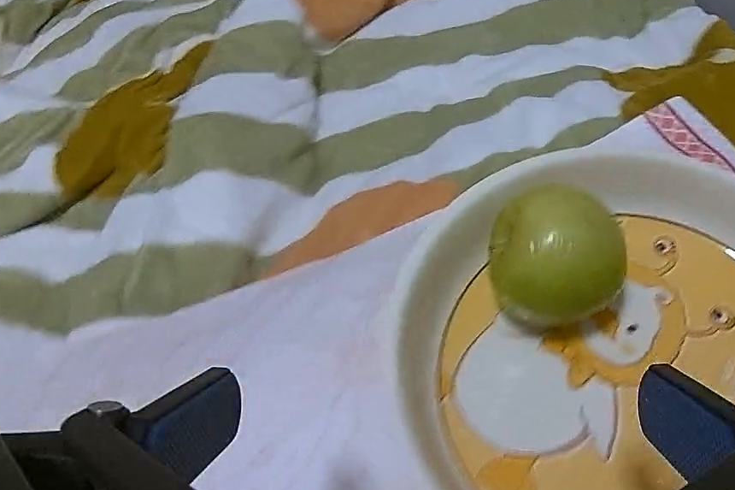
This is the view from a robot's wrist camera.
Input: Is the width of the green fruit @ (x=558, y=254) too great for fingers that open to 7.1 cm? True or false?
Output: false
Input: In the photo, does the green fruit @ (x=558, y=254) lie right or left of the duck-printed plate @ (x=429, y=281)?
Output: right
